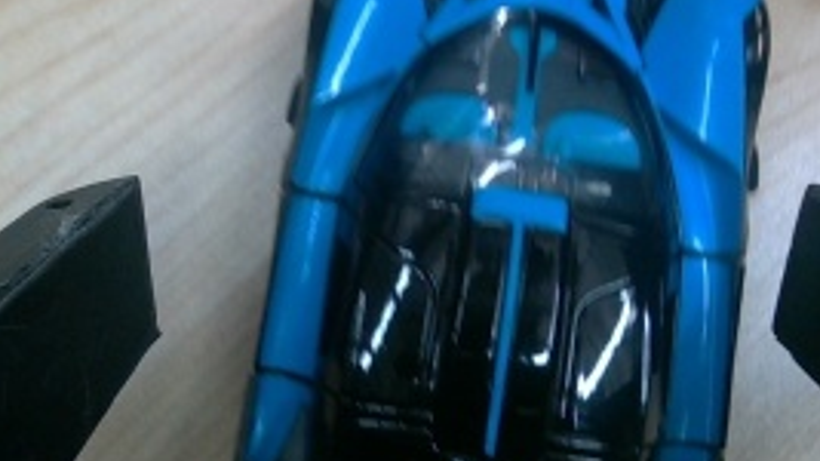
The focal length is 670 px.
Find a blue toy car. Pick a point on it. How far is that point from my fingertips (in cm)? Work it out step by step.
Where the fingertips would meet: pixel (462, 223), depth ≈ 11.2 cm
Blue toy car: pixel (495, 370), depth ≈ 7.3 cm
Ahead = object depth − fingertip depth = 7.3 − 11.2 = -3.9 cm
Right of the fingertips ≈ 0.0 cm
Down from the fingertips ≈ 1.4 cm
Distance = √(ahead² + right² + down²) = √((-3.9)² + 0.0² + 1.4²) = 4.1 cm
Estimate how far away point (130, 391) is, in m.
0.112
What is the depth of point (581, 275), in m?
0.076
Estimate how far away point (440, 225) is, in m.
0.078
